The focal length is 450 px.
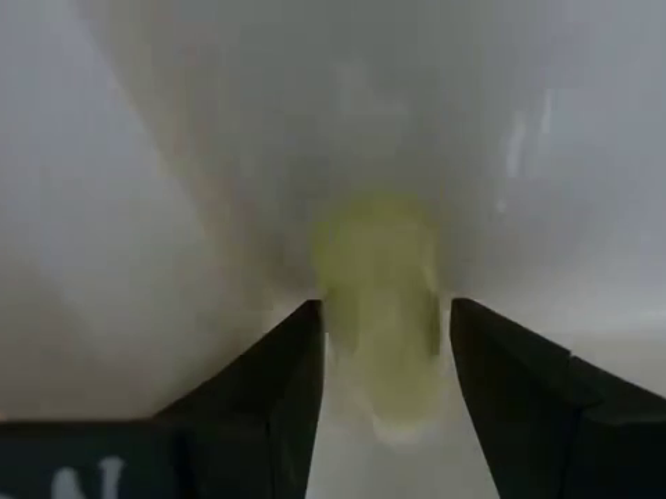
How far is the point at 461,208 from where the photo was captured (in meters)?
0.10

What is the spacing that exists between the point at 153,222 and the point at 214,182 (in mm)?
19

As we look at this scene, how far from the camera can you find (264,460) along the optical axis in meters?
0.06

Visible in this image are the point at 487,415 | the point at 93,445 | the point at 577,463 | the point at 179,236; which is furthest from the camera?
the point at 179,236

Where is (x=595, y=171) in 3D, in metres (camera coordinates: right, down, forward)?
(0.058, -0.017, 0.097)

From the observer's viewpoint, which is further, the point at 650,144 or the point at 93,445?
the point at 650,144

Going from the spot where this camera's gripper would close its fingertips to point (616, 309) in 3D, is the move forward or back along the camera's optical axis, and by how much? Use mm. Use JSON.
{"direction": "forward", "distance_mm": 22}

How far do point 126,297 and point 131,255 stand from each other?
1.8cm

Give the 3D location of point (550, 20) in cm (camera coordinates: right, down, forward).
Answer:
(3.8, -4.0, 7.6)

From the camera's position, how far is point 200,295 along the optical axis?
124 mm

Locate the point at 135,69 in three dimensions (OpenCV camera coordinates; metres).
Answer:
(-0.035, -0.032, 0.081)

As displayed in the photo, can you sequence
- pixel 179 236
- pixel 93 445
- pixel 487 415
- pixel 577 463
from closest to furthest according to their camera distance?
pixel 93 445
pixel 577 463
pixel 487 415
pixel 179 236

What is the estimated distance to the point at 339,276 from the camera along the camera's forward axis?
0.11 meters

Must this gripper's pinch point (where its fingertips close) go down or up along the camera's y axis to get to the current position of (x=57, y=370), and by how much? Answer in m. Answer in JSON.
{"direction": "down", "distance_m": 0.022}

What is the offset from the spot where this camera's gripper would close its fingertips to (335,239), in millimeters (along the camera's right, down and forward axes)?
(-14, -21, 0)

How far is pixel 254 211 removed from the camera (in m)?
0.10

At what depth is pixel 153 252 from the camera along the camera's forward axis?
112 millimetres

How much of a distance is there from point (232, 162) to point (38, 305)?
0.253 feet

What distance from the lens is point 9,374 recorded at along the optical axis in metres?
0.15

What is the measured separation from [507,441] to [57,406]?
0.16 metres

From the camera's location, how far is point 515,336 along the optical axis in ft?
0.28

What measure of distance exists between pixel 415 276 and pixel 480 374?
3.0 centimetres

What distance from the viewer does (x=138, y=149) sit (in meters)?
0.09

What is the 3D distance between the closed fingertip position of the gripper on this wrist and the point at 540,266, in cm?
4.4

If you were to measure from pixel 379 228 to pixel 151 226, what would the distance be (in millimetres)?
53

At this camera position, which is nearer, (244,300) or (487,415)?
(487,415)

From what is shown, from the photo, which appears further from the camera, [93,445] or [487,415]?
[487,415]
